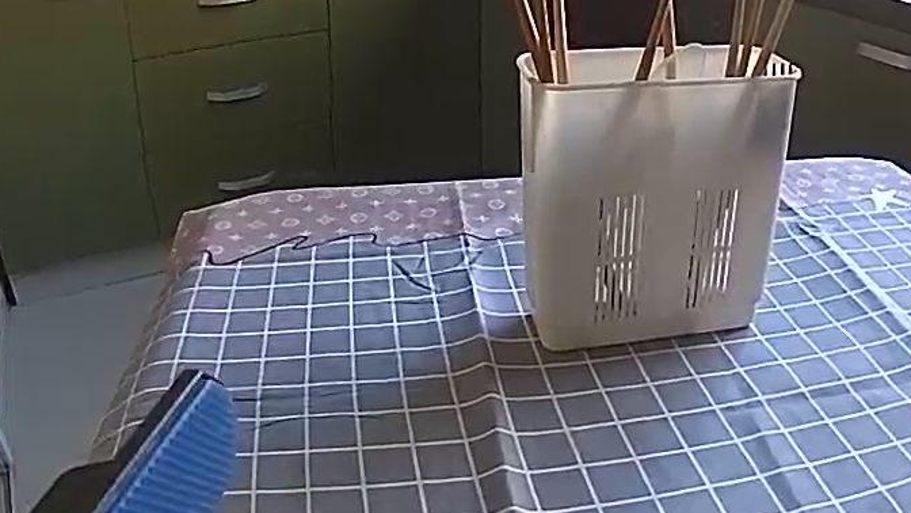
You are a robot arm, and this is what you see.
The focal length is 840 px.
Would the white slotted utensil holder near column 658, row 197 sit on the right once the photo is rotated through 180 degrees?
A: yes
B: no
B
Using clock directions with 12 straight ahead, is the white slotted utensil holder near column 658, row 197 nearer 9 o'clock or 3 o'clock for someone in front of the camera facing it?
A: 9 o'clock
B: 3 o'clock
A
